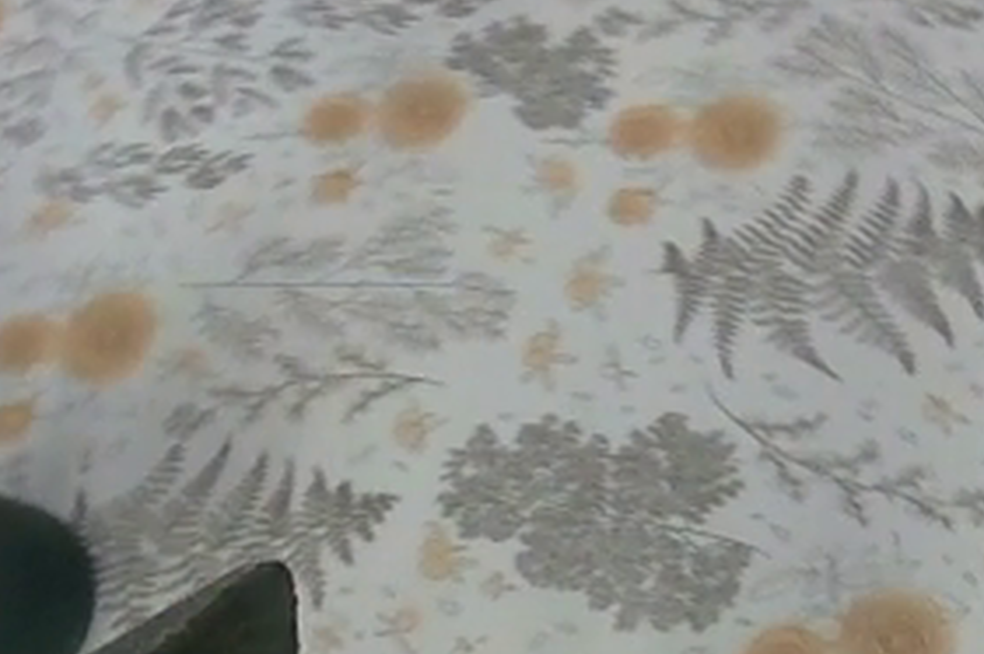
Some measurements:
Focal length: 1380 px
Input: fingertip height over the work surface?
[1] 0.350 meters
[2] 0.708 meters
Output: [1] 0.350 meters
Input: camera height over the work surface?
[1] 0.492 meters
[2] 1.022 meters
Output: [1] 0.492 meters
